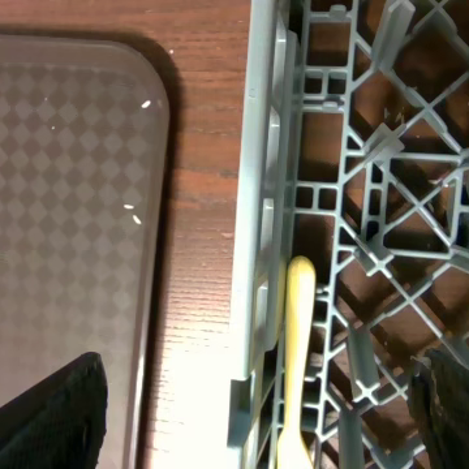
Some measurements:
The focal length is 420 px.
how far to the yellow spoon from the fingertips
~147 millimetres
